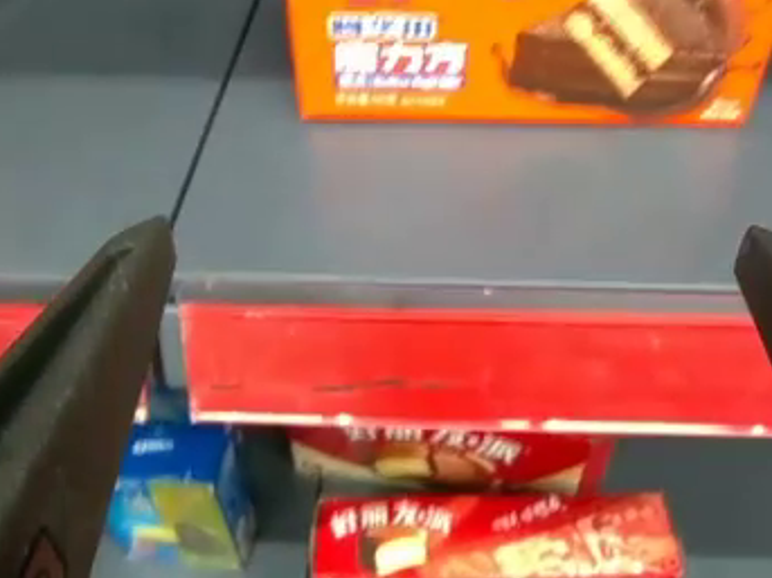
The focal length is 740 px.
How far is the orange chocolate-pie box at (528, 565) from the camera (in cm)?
47.3
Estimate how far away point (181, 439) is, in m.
0.52
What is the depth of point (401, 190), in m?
0.26
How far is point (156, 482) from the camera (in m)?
0.49
